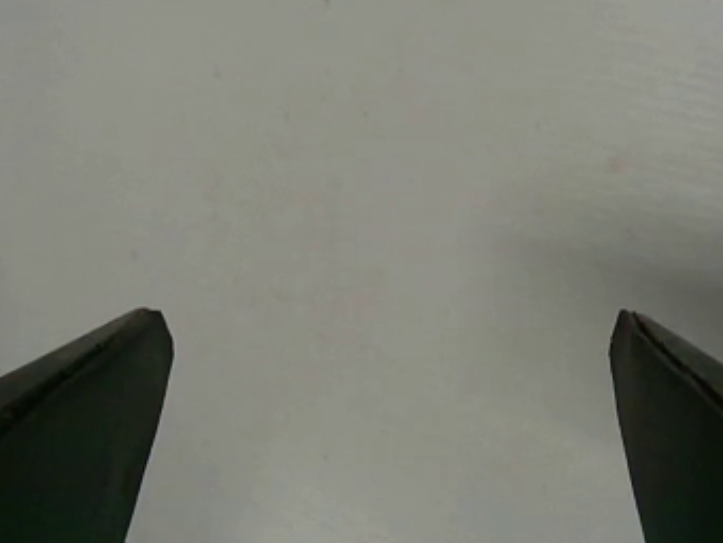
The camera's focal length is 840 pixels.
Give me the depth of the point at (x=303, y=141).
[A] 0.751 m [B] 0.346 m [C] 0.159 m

[B]

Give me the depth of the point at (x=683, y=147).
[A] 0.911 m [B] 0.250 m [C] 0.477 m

[B]

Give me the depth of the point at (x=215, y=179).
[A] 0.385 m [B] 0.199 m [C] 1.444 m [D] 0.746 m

[A]

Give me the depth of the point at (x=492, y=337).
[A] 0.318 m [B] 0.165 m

[A]

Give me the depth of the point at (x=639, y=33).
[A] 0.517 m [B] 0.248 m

[B]

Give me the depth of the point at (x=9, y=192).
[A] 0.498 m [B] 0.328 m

[A]

